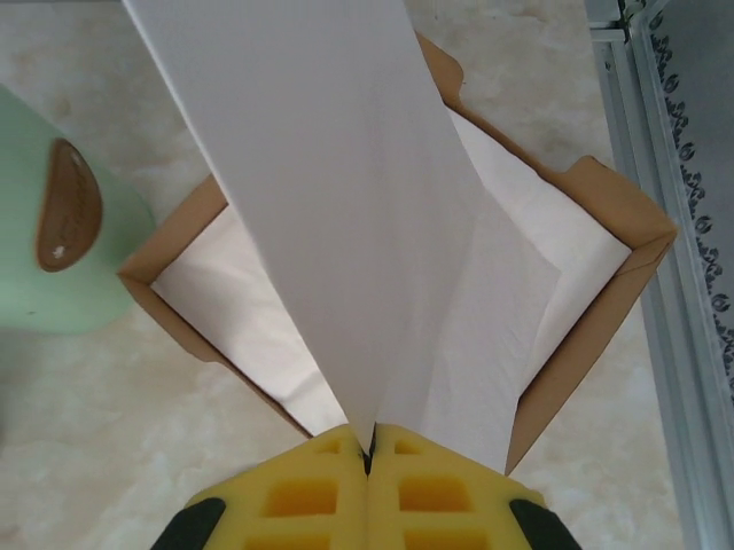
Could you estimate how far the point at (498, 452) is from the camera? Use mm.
226 mm
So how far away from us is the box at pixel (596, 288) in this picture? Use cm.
26.2 cm
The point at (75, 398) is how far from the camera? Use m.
0.261 m
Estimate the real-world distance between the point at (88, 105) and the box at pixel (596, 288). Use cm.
34.4 cm
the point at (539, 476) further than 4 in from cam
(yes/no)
yes
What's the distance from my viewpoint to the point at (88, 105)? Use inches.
11.7 in
